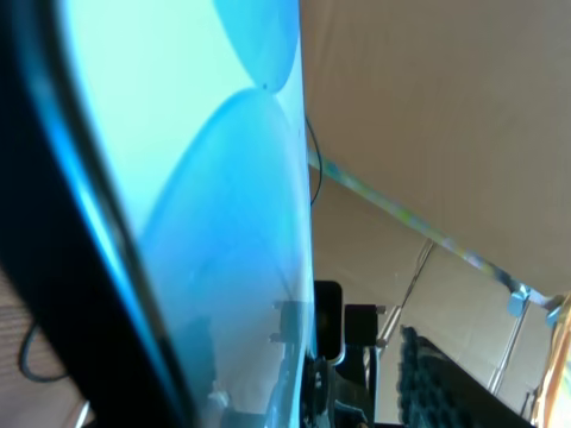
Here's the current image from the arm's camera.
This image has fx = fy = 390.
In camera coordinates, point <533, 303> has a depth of 1.037 meters.
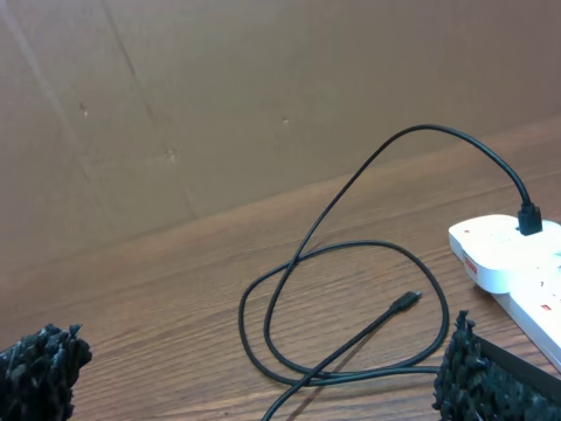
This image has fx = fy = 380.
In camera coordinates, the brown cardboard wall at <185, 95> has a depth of 0.569 meters.
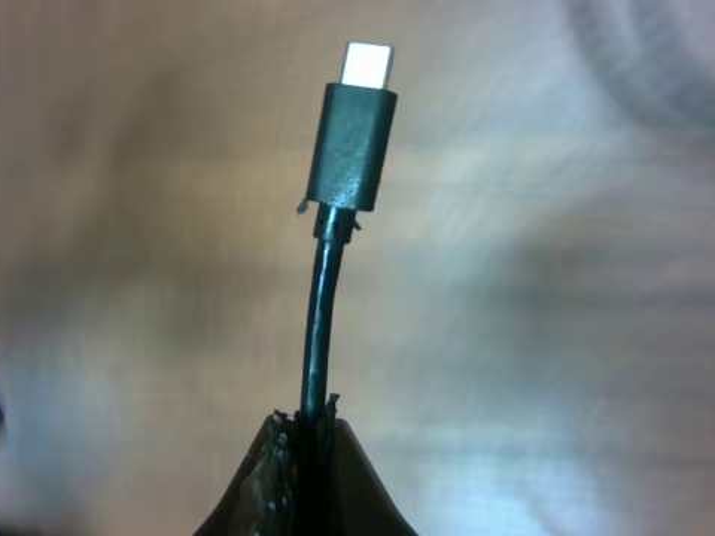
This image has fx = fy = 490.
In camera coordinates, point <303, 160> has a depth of 0.301 meters.
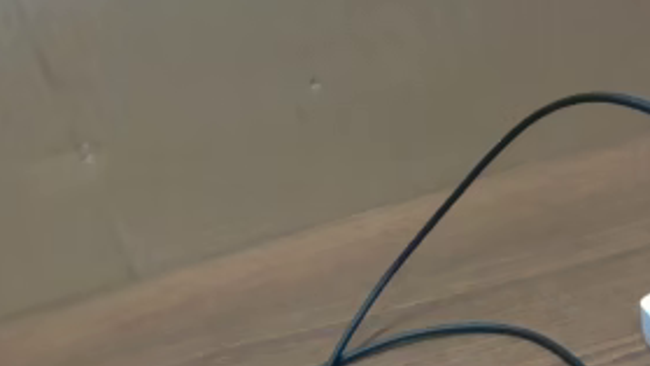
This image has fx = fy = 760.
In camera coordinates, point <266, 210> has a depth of 0.633 meters.
